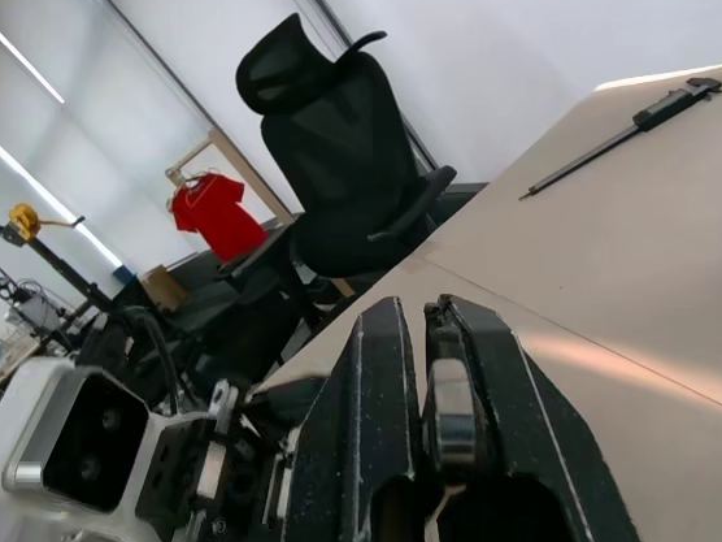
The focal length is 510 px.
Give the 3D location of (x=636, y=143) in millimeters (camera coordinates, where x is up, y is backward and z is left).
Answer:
(140, -556, -304)

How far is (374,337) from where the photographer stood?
0.255 feet

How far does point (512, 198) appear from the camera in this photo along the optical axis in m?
0.65

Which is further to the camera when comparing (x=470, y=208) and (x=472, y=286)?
(x=470, y=208)

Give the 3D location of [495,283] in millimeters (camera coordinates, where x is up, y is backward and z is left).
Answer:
(-14, -527, -139)

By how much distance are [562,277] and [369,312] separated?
41.7cm

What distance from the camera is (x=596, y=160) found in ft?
1.92

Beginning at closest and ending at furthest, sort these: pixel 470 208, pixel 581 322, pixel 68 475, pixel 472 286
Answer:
pixel 68 475
pixel 581 322
pixel 472 286
pixel 470 208

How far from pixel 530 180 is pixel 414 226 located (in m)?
0.34

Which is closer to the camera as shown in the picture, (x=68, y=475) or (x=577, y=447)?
(x=577, y=447)

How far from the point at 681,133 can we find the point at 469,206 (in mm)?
276

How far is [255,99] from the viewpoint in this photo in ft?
3.82

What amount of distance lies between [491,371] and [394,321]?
0.061 ft

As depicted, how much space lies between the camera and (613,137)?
59.0 cm

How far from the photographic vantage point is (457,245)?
65.3 centimetres

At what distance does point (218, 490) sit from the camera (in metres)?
0.20

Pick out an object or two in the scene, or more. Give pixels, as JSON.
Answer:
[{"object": "office chair", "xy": [335, 172]}]

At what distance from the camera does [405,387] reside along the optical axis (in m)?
0.07
